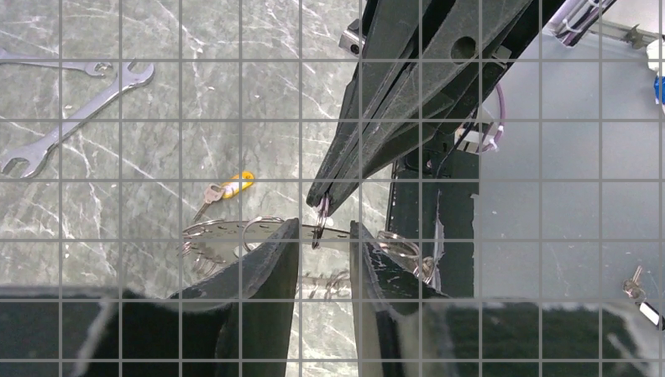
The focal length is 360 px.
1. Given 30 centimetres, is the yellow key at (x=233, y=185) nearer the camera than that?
no
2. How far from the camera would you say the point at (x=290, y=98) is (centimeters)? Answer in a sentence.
In this image, the depth of the point at (x=290, y=98) is roughly 53.9 centimetres.
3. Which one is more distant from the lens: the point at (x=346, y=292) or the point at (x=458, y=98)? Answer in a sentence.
In this photo, of the point at (x=346, y=292) and the point at (x=458, y=98), the more distant one is the point at (x=346, y=292).
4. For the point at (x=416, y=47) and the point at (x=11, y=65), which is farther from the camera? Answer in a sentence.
Comparing the point at (x=11, y=65) and the point at (x=416, y=47), the more distant object is the point at (x=11, y=65).
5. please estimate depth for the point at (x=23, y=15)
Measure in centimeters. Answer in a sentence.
The distance between the lens and the point at (x=23, y=15) is 54.2 centimetres.
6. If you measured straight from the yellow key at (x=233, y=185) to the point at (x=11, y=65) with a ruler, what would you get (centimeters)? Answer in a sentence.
The direct distance between the yellow key at (x=233, y=185) and the point at (x=11, y=65) works out to 36.1 centimetres.
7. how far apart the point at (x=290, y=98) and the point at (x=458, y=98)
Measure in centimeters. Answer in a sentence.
From the point at (x=290, y=98) to the point at (x=458, y=98) it is 40.4 centimetres.
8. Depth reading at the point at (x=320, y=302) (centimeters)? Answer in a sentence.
The scene depth at the point at (x=320, y=302) is 42.7 centimetres.
